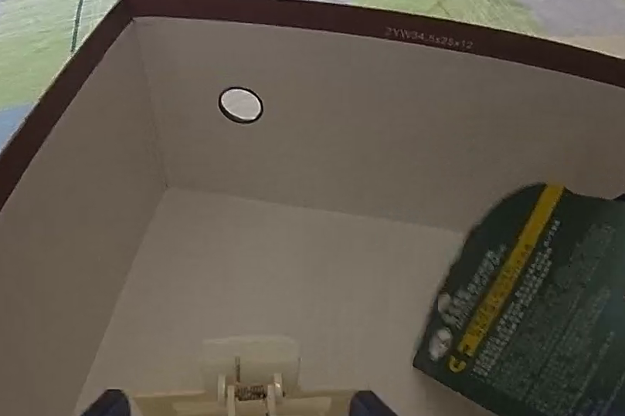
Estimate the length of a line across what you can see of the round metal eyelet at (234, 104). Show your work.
Physical size ≈ 2.1 cm
Edges: (218, 101), (263, 110)
Size in pixels = √((263 − 218)² + (110 − 101)²) = 46 px
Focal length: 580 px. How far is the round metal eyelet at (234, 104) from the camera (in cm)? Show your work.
Distance from the camera = focal length × physical size ÷ size in pixels = 580 × 2.1 ÷ 46 = 26.5 cm
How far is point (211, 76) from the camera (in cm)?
24.1
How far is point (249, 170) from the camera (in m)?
0.282
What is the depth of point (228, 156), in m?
0.278
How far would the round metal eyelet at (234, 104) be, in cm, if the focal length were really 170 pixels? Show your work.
Distance from the camera = focal length × physical size ÷ size in pixels = 170 × 2.1 ÷ 46 = 7.8 cm
